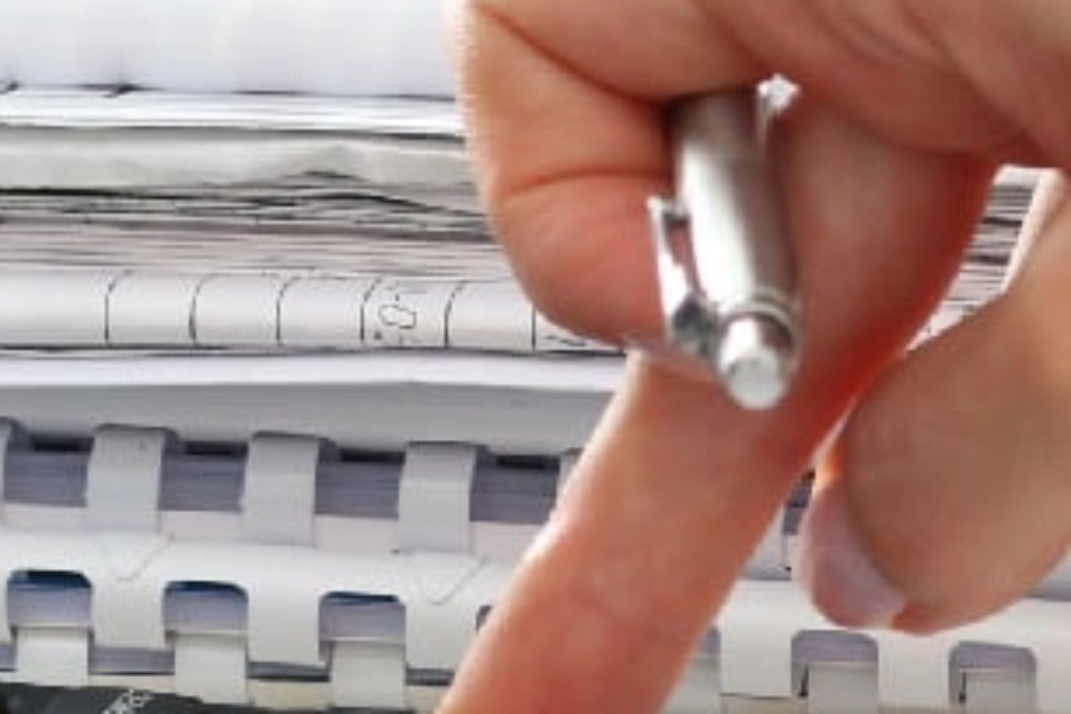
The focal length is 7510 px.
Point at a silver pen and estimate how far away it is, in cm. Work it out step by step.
Position in the image: (726, 250)
Edge pixels: (705, 96), (747, 407)
Size in pixels = sqrt((747 - 705)^2 + (407 - 96)^2) = 314 px
Physical size ≈ 2.5 cm
Distance from the camera = focal length * physical size / size in pixels = 7510 * 2.5 / 314 = 59.8 cm
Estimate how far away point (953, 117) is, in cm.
63.4
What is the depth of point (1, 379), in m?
0.730
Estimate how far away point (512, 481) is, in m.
0.730
